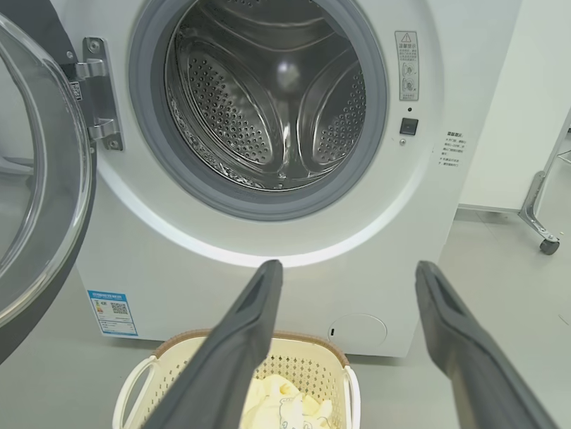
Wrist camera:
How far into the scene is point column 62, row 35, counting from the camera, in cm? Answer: 39.8
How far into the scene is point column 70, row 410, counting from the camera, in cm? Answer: 60.0
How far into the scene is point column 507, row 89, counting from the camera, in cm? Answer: 98.5
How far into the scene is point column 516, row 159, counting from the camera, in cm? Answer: 109.7
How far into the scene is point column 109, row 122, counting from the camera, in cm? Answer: 48.7
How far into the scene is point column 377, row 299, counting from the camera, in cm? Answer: 58.0
